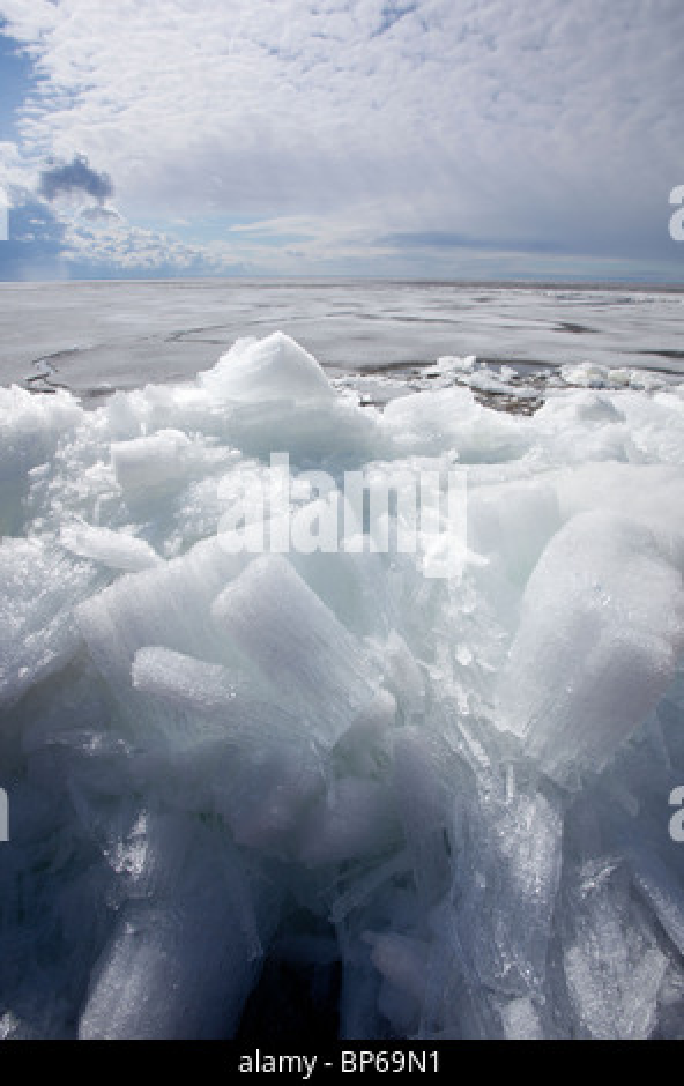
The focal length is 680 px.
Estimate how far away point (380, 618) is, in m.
1.137
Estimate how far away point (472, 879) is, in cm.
90.2
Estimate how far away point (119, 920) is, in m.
0.917
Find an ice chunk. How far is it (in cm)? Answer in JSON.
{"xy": [179, 955], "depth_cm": 89.5}
